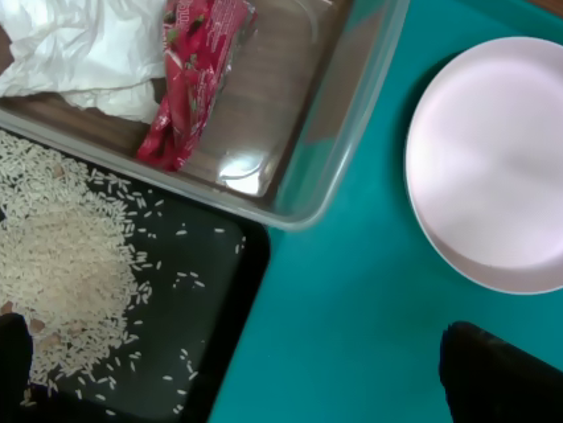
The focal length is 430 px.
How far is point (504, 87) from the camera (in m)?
0.33
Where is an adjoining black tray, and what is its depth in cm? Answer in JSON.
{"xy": [193, 316], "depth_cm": 29.9}
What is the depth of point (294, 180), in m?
0.28
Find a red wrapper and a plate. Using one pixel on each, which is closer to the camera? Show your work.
Red wrapper: at (208, 19), depth ≈ 26.1 cm
Plate: at (522, 157), depth ≈ 32.7 cm
Depths: 26.1 < 32.7
Closer to the camera: red wrapper
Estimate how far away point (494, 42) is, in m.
0.31
